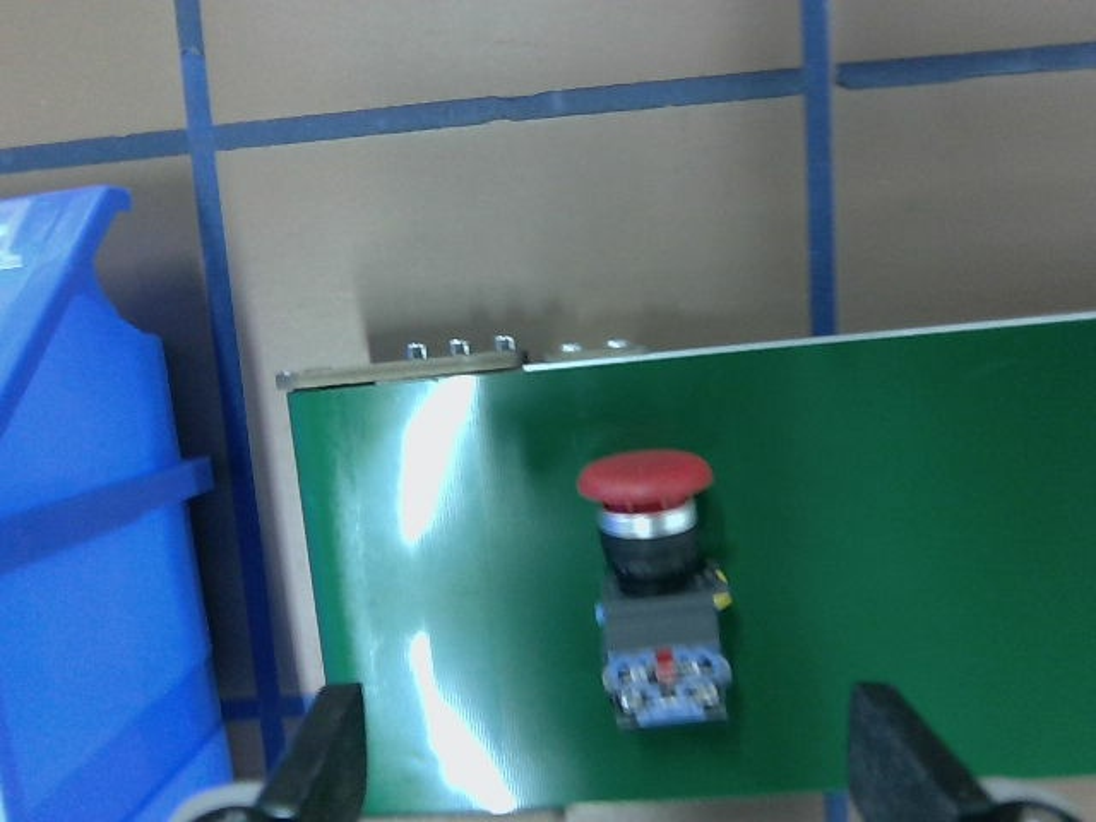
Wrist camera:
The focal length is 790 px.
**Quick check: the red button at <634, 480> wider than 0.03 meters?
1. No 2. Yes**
1

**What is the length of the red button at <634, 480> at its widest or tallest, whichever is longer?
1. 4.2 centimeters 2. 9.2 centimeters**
1

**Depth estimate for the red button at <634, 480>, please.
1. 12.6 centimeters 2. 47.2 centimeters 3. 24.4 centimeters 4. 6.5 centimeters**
3

